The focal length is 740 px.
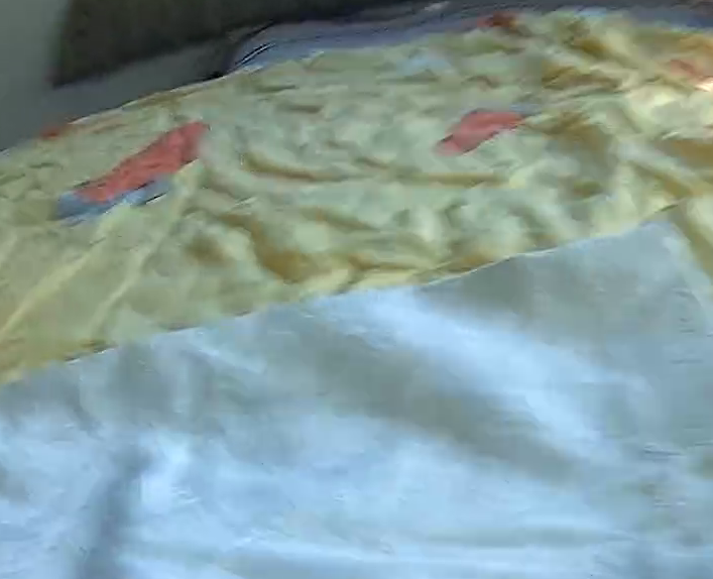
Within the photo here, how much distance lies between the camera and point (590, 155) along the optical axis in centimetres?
41.2

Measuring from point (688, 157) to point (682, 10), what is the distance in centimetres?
97.7

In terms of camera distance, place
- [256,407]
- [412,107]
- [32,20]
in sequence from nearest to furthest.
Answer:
[256,407]
[412,107]
[32,20]

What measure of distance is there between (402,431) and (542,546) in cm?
6.2

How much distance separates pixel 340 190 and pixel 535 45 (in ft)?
1.220

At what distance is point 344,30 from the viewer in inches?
48.58

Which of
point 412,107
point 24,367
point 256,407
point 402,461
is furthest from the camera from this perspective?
point 412,107

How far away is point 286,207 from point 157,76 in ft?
4.138

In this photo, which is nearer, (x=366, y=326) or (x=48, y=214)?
(x=366, y=326)

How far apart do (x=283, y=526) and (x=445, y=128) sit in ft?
1.221

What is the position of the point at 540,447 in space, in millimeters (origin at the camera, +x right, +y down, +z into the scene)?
(49, 42, 195)

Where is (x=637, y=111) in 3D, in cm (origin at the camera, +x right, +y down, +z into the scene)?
(17.7, -12.2, 46.1)

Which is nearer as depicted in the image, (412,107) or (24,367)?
(24,367)

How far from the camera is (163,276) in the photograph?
1.263 feet

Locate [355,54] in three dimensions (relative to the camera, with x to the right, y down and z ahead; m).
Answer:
(-0.010, -0.269, 0.840)

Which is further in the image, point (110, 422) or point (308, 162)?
point (308, 162)

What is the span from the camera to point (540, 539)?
0.168 meters

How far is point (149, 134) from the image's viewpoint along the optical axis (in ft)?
2.281

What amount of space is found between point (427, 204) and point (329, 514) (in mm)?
230

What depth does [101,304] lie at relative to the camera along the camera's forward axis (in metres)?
0.376

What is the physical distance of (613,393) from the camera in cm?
20.3

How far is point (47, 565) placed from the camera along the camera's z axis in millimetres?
202

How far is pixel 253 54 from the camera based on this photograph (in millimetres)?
1212
